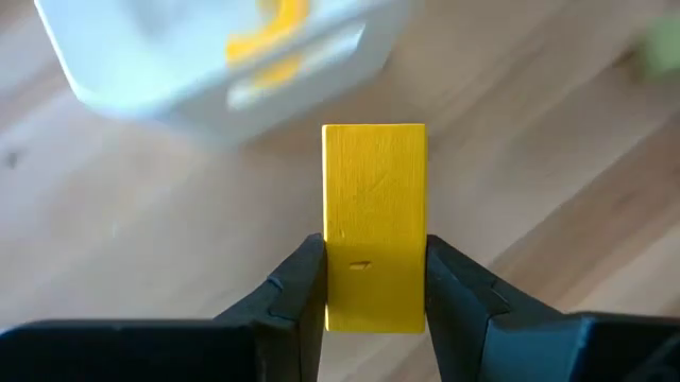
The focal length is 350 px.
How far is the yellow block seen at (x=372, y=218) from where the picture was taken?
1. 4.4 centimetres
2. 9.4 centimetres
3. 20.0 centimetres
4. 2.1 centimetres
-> 2.
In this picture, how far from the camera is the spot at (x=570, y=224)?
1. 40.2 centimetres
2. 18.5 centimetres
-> 2.
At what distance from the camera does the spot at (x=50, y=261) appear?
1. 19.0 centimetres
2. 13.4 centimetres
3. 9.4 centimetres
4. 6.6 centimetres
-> 1.
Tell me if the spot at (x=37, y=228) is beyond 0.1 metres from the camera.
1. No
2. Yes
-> 2.
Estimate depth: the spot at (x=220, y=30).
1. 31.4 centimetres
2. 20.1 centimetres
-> 2.
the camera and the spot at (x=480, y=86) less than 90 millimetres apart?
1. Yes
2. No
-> 2.
